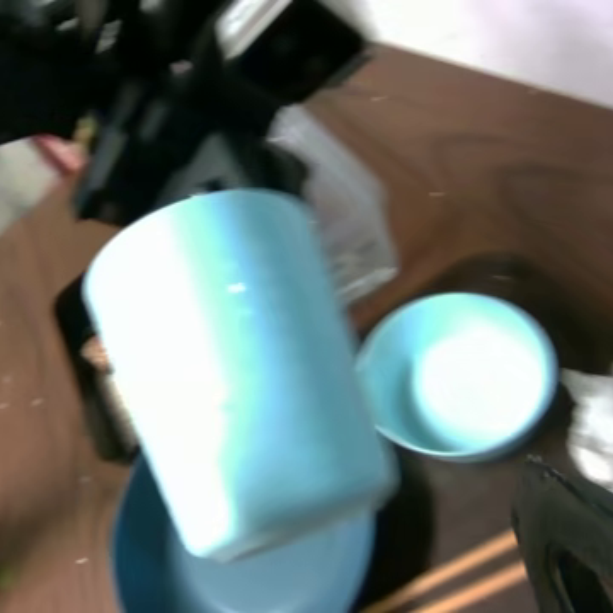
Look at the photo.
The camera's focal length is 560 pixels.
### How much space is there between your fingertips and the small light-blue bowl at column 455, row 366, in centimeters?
35.7 cm.

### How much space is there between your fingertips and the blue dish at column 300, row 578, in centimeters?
32.1 cm.

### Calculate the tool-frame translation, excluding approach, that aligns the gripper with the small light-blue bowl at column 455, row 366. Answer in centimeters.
Right: 16.3 cm, down: 14.2 cm.

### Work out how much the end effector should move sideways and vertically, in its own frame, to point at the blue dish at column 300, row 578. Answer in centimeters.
Right: 4.4 cm, down: 25.4 cm.

